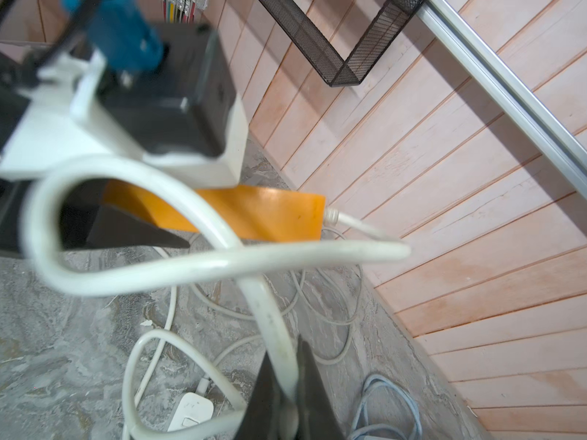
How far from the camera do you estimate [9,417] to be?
0.23 metres

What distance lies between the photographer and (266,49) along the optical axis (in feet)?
1.71

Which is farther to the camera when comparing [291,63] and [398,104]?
[291,63]

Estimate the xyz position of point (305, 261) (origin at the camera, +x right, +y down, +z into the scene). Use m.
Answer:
(0.003, 0.011, 0.069)

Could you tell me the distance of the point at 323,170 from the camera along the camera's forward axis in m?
0.56

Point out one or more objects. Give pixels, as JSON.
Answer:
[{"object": "white cord", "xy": [219, 262]}]

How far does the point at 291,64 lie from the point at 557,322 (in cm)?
64.3

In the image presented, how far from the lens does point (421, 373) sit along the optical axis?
1.678 ft

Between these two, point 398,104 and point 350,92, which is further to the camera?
point 350,92

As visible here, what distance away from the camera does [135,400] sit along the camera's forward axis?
0.27 m

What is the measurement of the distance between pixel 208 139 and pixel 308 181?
521 mm

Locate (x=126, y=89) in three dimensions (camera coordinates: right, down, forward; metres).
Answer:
(-0.047, -0.034, 0.068)

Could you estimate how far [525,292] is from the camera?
427 millimetres

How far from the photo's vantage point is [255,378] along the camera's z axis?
0.35 metres

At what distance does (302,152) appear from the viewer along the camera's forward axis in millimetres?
570

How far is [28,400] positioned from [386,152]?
1.867 ft

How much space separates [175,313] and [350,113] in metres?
0.44

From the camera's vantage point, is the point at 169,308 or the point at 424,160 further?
the point at 424,160
